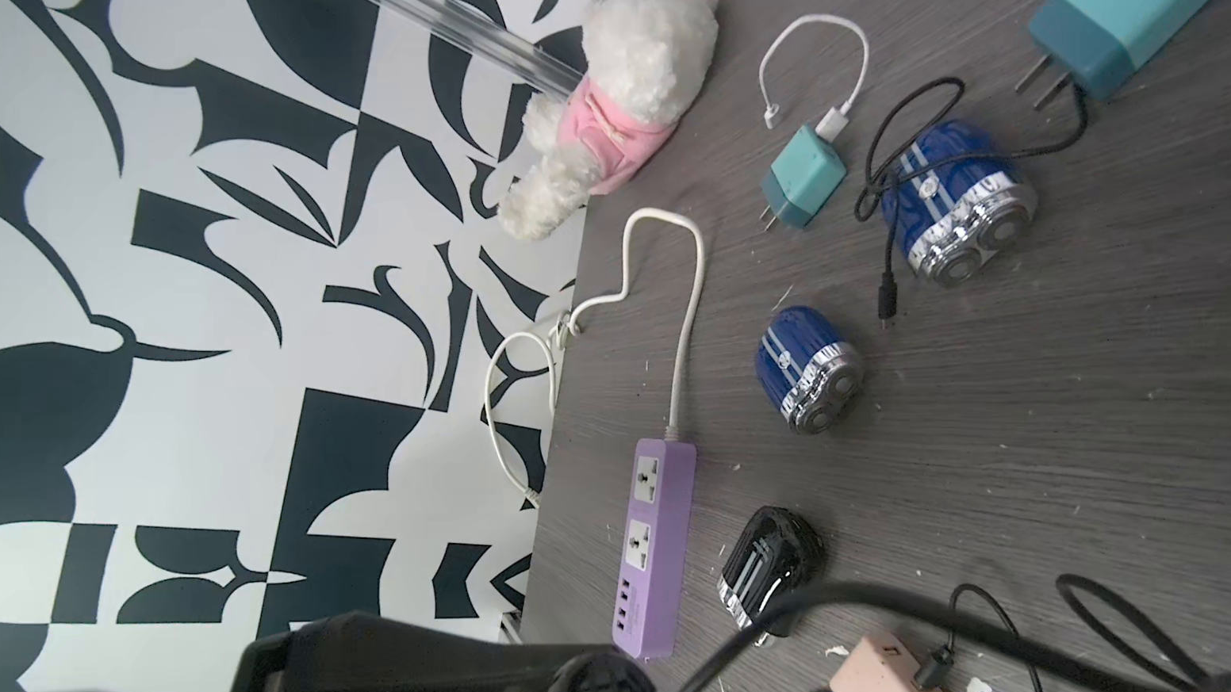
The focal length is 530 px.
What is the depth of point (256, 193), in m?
0.61
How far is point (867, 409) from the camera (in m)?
0.30
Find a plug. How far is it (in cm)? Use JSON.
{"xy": [804, 176], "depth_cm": 34.1}
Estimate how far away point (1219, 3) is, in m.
0.20
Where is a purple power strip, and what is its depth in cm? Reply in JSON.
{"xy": [656, 526], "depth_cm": 41.8}
